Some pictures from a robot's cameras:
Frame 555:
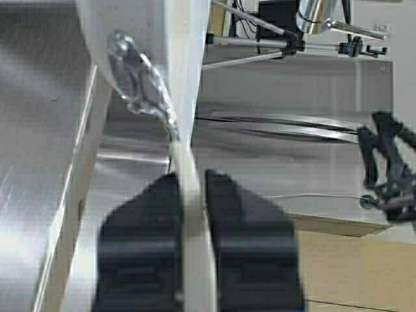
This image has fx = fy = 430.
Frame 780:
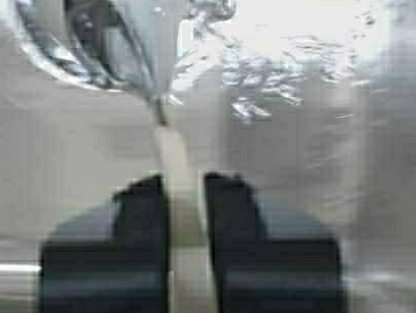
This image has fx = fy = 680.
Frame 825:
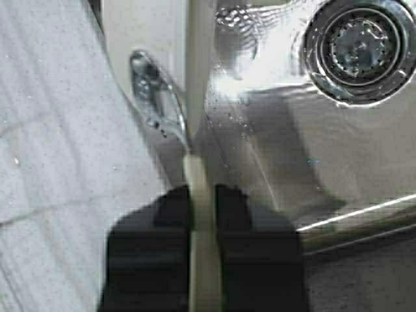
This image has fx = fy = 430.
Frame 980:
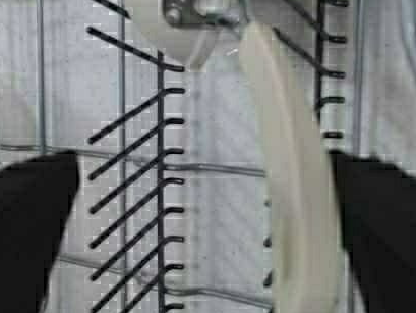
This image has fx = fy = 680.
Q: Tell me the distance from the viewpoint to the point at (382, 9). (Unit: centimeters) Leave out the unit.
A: 34.4
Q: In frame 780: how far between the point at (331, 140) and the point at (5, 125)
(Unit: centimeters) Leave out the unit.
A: 18.2
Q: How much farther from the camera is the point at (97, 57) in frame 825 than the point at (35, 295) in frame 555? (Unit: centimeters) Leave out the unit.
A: 5.0
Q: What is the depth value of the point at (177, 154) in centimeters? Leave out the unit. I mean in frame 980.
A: 40.6
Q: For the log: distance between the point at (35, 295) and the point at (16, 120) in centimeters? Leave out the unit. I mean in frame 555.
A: 14.0
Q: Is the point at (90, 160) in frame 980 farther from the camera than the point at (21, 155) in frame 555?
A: yep
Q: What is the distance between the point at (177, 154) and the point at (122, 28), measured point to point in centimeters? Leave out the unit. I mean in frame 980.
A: 8.8
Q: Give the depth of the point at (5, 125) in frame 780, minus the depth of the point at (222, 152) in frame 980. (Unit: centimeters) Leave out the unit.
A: -5.9
